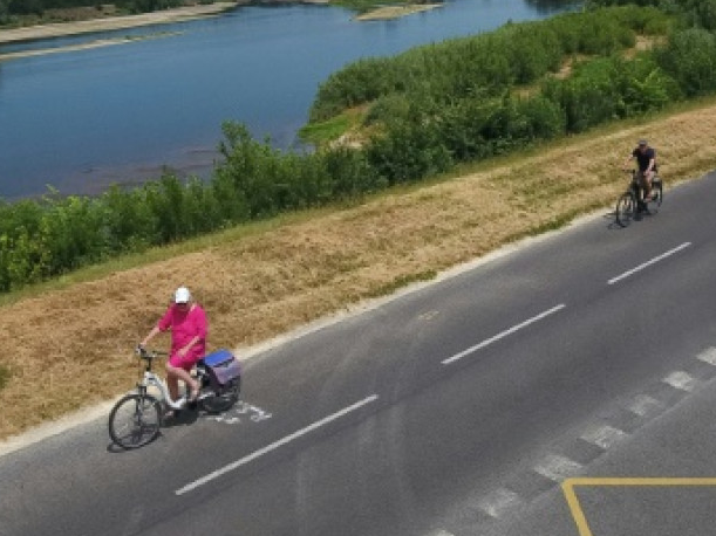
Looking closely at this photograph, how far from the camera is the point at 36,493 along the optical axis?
10.7 m

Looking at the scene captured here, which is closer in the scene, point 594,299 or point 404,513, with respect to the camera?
point 404,513

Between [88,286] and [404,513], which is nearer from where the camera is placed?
[404,513]

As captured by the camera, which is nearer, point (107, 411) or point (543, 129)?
point (107, 411)

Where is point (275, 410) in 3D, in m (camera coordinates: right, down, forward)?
(-1.12, 1.94, 12.51)

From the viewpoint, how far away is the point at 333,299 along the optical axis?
16545mm

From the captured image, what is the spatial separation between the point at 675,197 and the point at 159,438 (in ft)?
52.1

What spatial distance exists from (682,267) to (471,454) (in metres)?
8.44

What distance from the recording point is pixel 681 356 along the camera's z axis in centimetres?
1366

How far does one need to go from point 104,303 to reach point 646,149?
12471 millimetres

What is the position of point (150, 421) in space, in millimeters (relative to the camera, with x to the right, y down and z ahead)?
(-2720, 2014, 12041)

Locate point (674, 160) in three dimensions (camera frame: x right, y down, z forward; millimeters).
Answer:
(9194, -3121, 25896)

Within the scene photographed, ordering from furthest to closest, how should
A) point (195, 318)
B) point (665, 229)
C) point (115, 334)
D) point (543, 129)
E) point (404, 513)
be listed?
1. point (543, 129)
2. point (665, 229)
3. point (115, 334)
4. point (195, 318)
5. point (404, 513)

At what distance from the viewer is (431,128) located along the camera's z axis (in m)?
28.6

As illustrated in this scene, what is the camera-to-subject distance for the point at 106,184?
43.0 metres

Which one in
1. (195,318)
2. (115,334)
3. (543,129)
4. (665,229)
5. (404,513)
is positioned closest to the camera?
(404,513)

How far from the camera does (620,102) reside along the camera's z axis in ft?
116

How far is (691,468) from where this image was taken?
1070 centimetres

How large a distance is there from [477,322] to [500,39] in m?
50.2

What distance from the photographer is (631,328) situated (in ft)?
48.3

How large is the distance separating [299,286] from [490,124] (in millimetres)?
15336

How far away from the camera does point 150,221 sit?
21.8 metres

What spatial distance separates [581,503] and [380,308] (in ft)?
22.4
